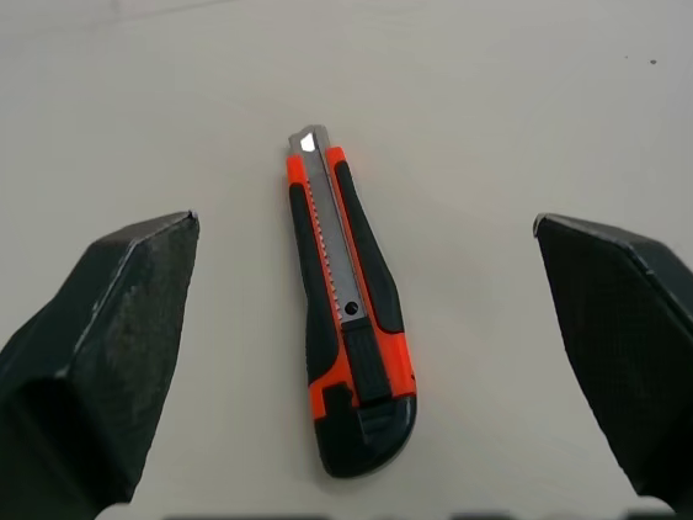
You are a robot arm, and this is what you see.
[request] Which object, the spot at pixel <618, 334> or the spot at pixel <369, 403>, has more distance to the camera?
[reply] The spot at pixel <369, 403>.
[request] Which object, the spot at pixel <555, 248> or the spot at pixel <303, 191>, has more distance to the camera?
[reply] The spot at pixel <303, 191>.
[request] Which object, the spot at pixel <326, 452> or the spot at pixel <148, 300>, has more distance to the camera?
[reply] The spot at pixel <326, 452>.
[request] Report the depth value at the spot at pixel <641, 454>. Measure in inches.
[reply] Approximately 2.7 inches.
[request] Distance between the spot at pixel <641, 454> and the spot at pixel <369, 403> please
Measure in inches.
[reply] Approximately 4.3 inches.
